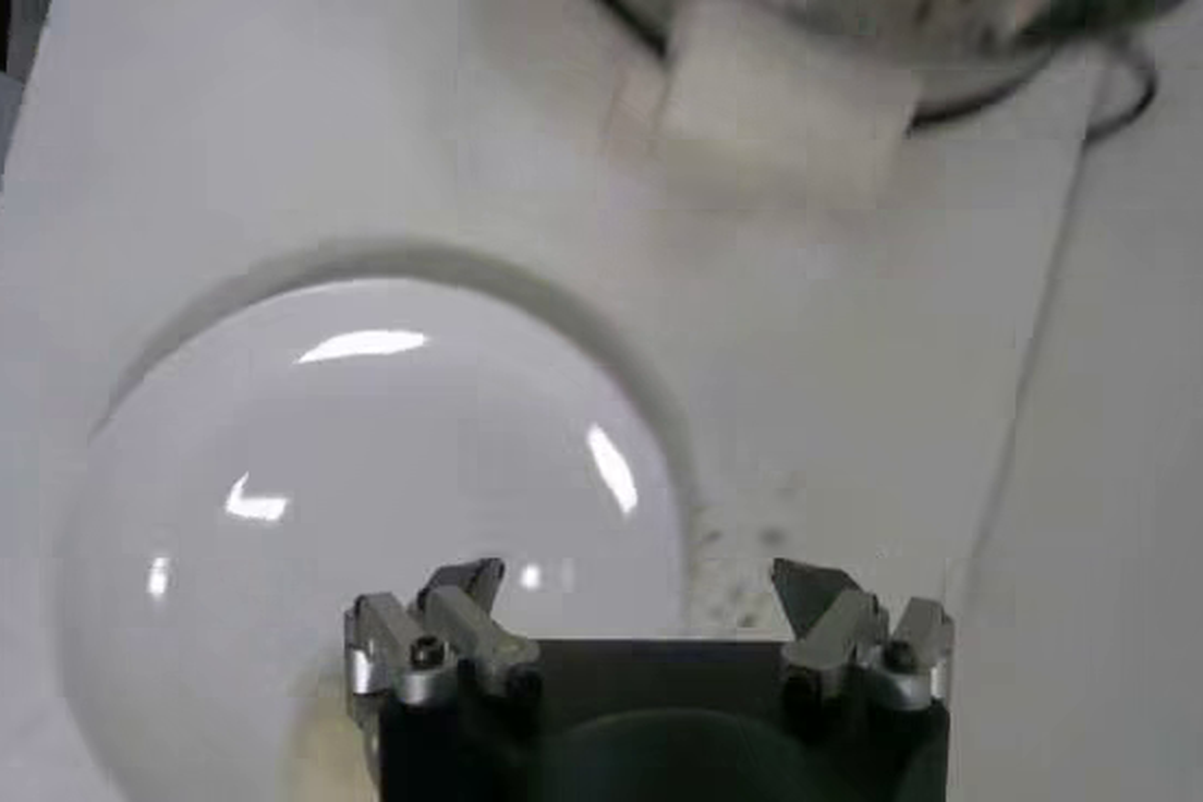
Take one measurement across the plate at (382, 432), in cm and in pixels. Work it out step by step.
Physical span ≈ 29.9 cm
Opposite edges: (58, 638), (628, 401)
Apparent span = √((628 - 58)² + (638 - 401)²) = 617 px
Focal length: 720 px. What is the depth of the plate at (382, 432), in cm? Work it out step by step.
Distance = focal length × physical span / apparent span = 720 × 29.9 / 617 = 34.9 cm
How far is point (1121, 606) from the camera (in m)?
0.39
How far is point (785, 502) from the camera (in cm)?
44.7
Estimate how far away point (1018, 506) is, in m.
0.47
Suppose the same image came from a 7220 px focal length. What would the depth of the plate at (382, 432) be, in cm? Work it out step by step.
Distance = focal length × physical span / apparent span = 7220 × 29.9 / 617 = 349.9 cm
